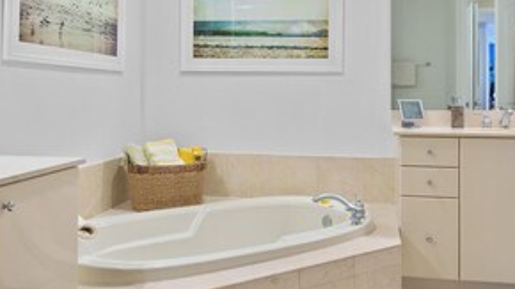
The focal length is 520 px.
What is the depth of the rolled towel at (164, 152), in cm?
293.9
